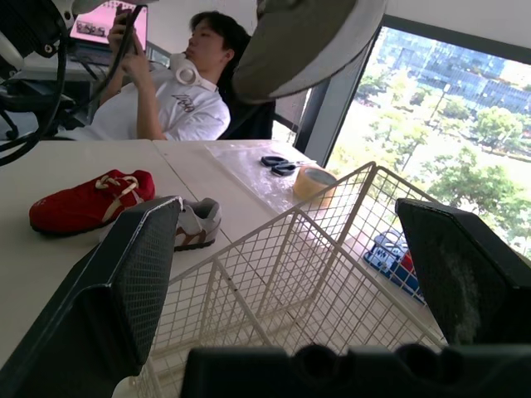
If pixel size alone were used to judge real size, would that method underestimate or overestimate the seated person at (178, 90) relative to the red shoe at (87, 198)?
Underestimate
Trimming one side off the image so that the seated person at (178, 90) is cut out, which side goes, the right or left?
Left
